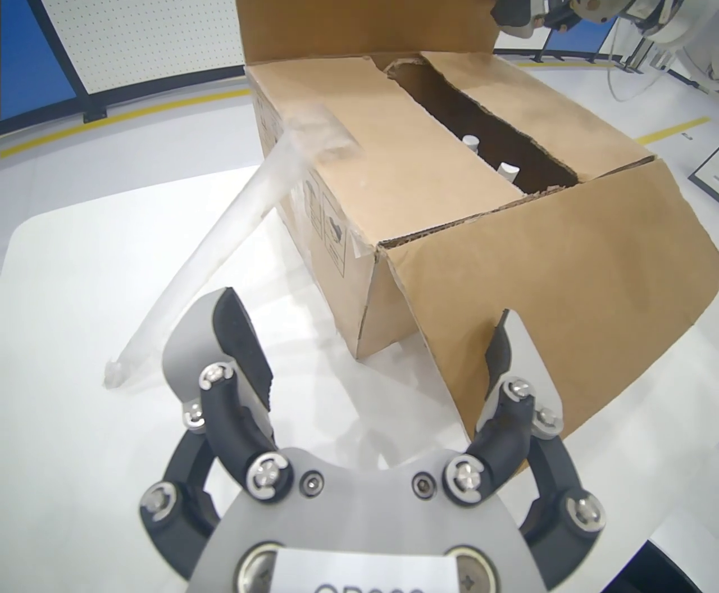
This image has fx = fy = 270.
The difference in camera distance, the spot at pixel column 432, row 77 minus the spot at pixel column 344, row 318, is 0.07 meters.
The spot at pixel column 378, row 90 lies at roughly 0.22 meters from the camera.
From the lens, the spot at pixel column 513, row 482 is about 0.22 meters away.
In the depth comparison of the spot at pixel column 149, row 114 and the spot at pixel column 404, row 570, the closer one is the spot at pixel column 404, row 570.
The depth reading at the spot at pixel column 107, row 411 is 0.22 meters.
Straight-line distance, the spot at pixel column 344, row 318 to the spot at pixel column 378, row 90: 0.19 meters.
